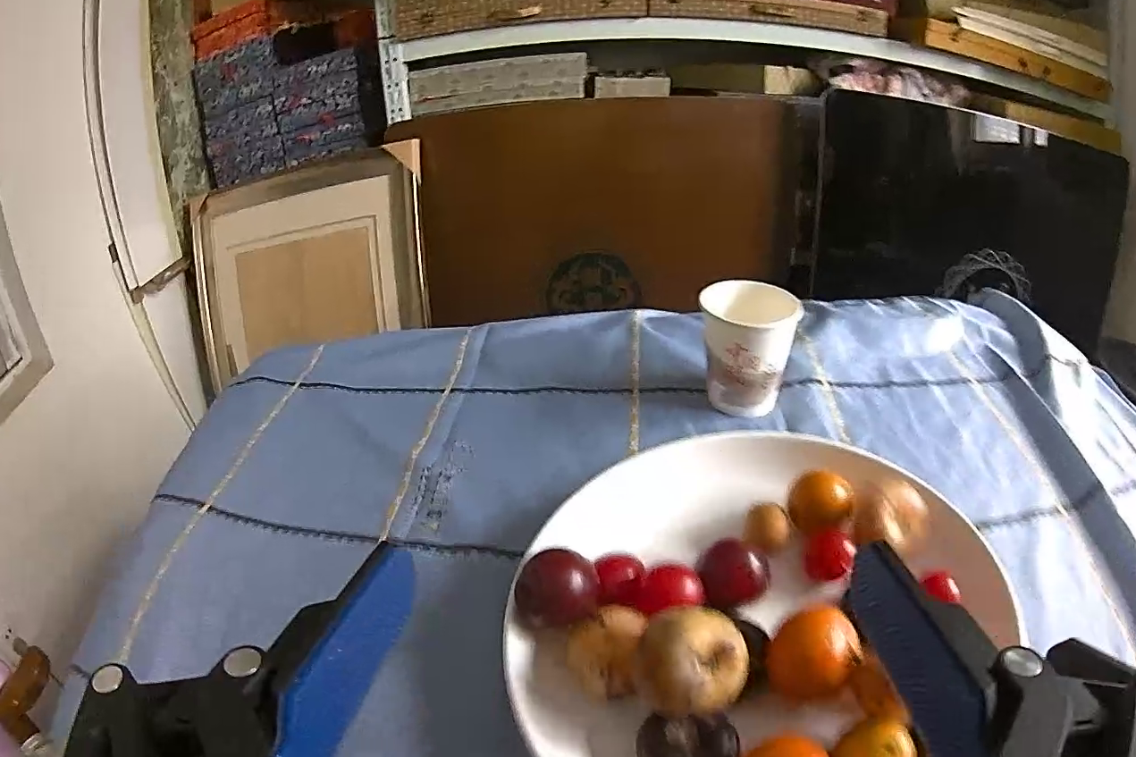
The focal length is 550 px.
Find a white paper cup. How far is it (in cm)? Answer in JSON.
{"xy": [731, 354], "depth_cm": 38.0}
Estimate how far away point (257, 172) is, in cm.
110.3
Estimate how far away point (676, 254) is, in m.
1.208
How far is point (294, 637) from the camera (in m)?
0.072
